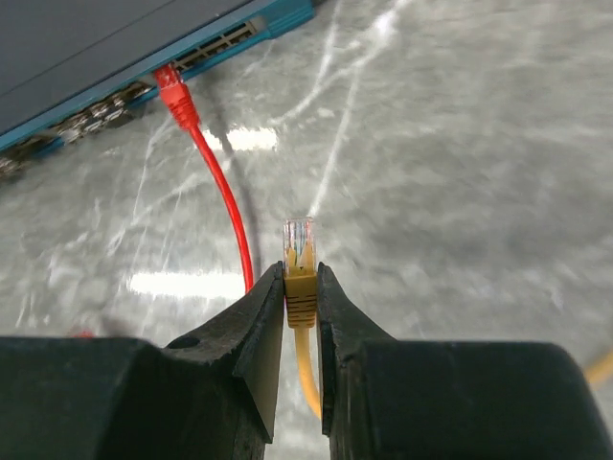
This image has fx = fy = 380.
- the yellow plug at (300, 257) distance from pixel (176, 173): 12.7 cm
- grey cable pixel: not visible
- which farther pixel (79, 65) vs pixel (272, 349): pixel (79, 65)
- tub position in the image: tub not found
